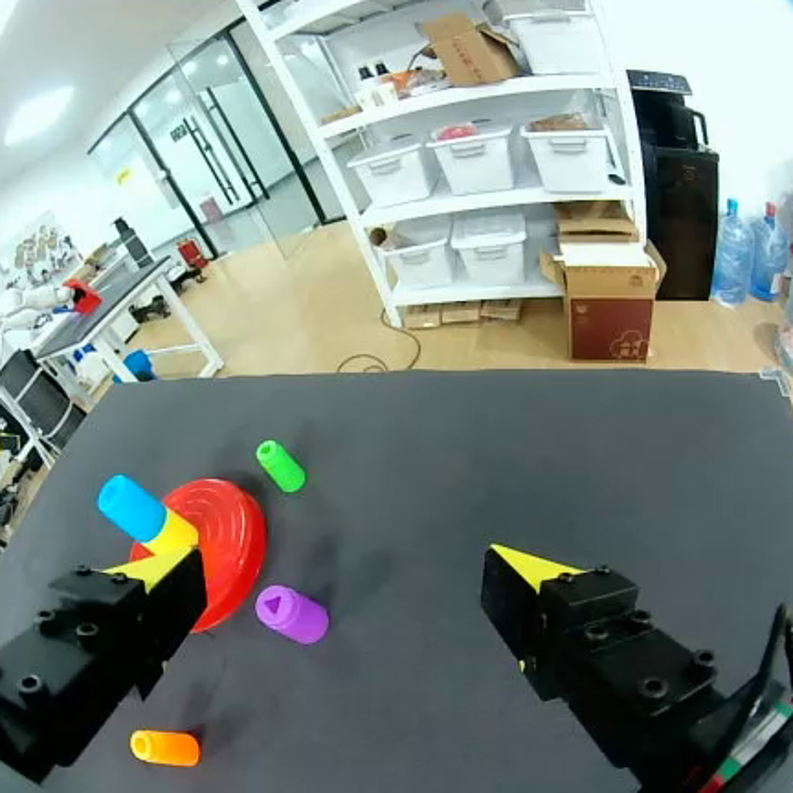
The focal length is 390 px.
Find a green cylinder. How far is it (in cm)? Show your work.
Pixel: (274, 457)
Edge pixels: (259, 445), (300, 487)
Size in the image = sqrt((300 - 259)**2 + (487 - 445)**2) = 59 px
True size ~ 5.7 cm
Distance from the camera = focal length * true size / size in the image = 390 * 5.7 / 59 = 37.7 cm
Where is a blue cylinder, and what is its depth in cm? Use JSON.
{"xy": [127, 503], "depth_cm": 29.3}
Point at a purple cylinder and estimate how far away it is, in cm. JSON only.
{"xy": [287, 612], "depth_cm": 23.8}
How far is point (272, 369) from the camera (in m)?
1.945
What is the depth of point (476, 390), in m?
0.382
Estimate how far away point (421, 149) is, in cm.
123.1
